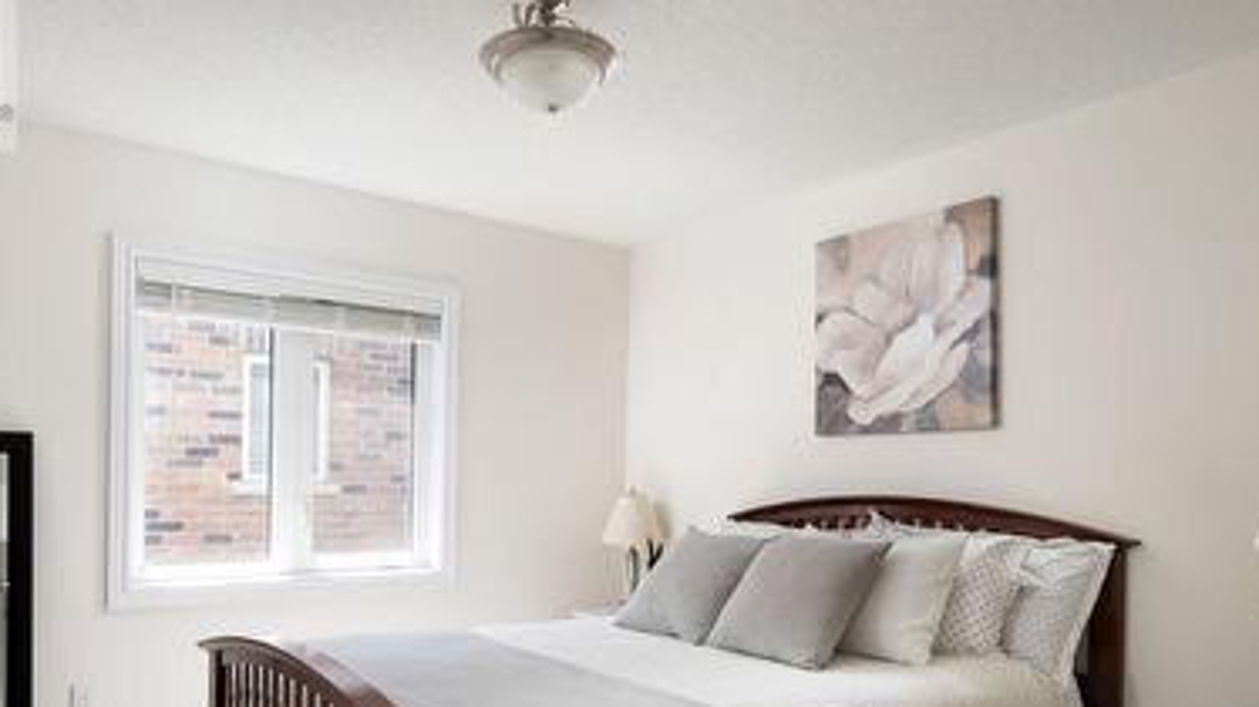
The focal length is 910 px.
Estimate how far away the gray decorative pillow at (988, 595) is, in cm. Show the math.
Endpoints: (1001, 535), (963, 657)
Actual size ≈ 37.3 cm
Apparent size = √((1001 − 963)² + (657 − 535)²) = 128 px
Depth = focal length × actual size ÷ apparent size = 910 × 37.3 ÷ 128 = 265.2 cm
